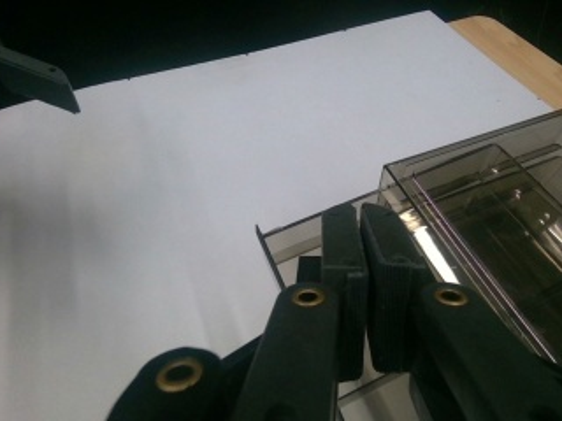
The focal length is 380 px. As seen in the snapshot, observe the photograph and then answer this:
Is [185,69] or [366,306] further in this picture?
[185,69]

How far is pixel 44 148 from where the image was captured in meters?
0.360

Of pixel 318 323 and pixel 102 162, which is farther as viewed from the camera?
pixel 102 162

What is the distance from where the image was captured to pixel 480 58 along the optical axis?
0.408 m

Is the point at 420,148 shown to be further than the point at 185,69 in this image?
No

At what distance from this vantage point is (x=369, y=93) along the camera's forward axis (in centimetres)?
38.3

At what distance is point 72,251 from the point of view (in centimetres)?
29.1

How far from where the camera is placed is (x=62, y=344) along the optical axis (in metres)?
0.250

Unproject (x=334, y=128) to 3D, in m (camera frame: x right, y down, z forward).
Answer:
(0.051, -0.076, 0.354)

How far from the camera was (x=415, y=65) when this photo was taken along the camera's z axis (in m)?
0.407

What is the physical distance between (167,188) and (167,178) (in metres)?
0.012

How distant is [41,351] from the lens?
0.813 ft

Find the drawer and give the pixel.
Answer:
[313, 241]

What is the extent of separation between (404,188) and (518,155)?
0.093 m

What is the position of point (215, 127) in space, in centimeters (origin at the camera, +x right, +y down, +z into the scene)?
(-6.1, -7.8, 36.5)

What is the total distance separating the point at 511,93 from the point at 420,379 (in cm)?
39.5

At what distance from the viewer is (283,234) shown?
0.172 m

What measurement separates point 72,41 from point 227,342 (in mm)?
470
